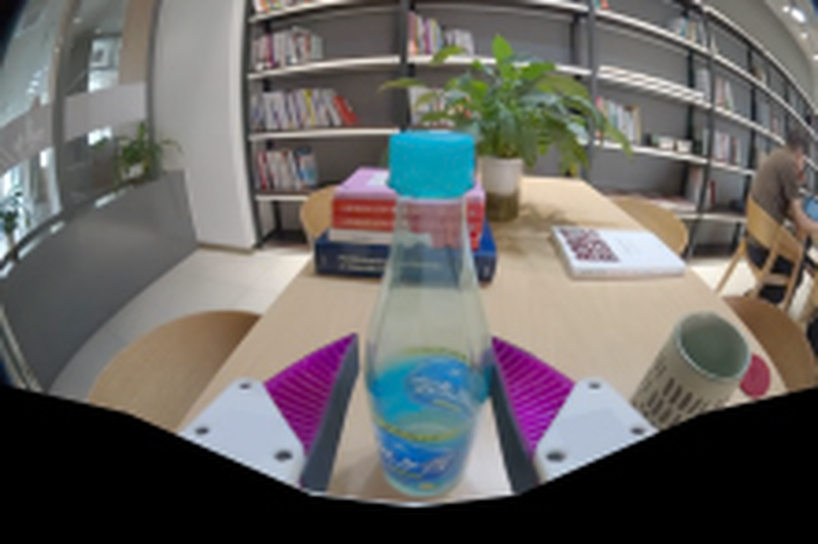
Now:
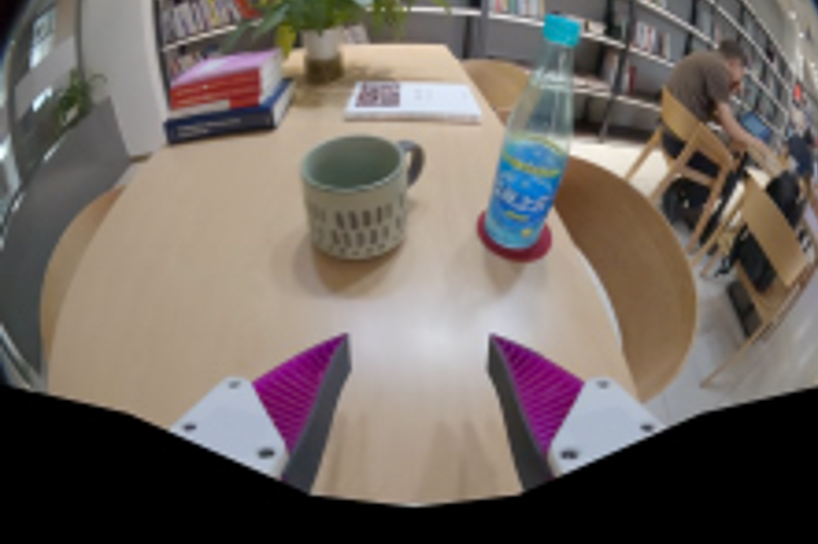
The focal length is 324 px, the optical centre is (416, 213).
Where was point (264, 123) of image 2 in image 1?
[481, 274]
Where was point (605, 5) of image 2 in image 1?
[686, 119]
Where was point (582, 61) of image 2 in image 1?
[670, 182]
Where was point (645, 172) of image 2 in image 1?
[731, 287]
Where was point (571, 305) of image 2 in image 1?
out of view
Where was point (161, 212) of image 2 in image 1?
[363, 399]
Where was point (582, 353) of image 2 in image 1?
out of view
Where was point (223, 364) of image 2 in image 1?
out of view
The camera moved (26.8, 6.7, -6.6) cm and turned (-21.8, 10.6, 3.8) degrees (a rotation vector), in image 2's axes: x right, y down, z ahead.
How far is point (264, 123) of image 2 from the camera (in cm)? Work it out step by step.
Match in image 1: (481, 274)
Lens distortion: too large to triangulate
Depth by eye ≈ 50.3 cm
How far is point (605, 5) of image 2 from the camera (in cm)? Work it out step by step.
Match in image 1: (686, 119)
Lens distortion: too large to triangulate
Depth by eye ≈ 169.6 cm
